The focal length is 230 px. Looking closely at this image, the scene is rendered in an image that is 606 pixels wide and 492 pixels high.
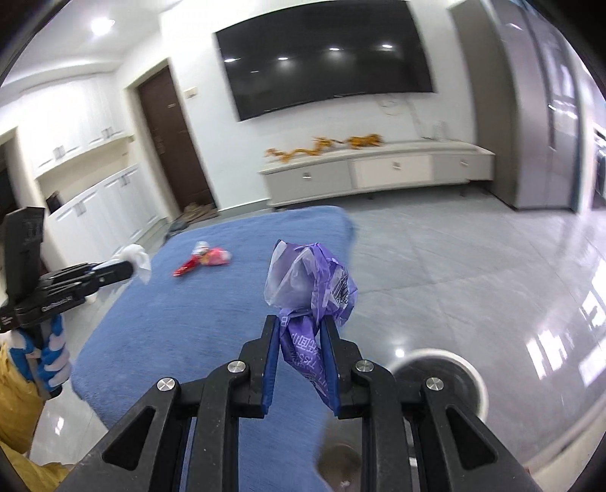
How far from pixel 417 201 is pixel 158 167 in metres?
2.962

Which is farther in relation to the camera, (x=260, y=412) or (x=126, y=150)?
(x=126, y=150)

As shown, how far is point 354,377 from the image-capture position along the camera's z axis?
7.5 centimetres

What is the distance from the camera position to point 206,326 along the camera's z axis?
1.149 ft

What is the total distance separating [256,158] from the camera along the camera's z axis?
70.38 inches

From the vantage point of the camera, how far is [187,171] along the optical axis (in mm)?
2517

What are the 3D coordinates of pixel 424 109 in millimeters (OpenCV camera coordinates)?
(984, -1215, 1341)

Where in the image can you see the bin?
(439, 374)

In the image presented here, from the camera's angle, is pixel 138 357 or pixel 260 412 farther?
pixel 138 357

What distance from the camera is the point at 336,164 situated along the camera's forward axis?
4.856ft

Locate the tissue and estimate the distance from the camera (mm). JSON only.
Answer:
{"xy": [138, 257], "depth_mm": 192}

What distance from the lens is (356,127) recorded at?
1.535 metres

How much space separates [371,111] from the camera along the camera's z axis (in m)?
1.438

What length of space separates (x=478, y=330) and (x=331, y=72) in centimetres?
177.7

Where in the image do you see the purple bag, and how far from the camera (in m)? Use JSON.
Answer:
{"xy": [310, 279], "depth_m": 0.123}

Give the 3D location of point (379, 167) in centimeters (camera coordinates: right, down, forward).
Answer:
(55.5, -66.9, 145.0)

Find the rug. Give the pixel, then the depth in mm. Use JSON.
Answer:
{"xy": [188, 321], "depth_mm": 370}

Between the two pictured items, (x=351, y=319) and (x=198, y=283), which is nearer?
(x=198, y=283)

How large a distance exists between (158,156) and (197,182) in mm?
722

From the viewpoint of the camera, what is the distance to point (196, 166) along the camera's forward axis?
2458 millimetres

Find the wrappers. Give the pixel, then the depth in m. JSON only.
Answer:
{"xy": [205, 259], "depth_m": 0.489}

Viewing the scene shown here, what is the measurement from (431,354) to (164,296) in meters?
0.590
